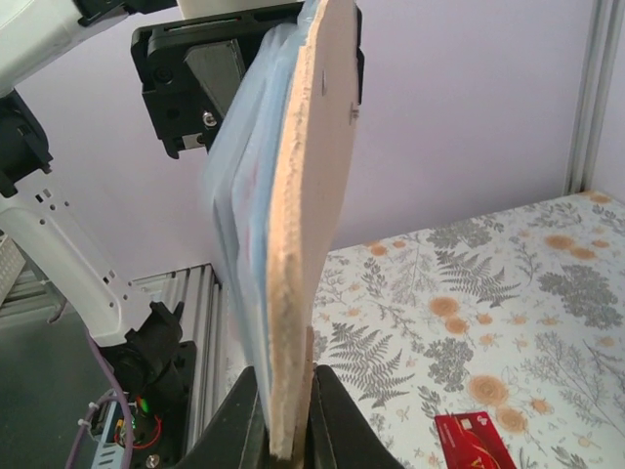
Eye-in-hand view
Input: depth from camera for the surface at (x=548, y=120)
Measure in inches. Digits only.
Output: 30.3
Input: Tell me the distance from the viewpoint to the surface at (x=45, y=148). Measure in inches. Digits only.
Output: 15.2
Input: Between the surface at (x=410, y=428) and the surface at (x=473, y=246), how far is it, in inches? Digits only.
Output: 14.2
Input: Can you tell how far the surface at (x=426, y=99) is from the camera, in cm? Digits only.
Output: 71.5
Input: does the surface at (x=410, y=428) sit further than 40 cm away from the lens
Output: Yes
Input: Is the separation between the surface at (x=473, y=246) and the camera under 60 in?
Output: Yes
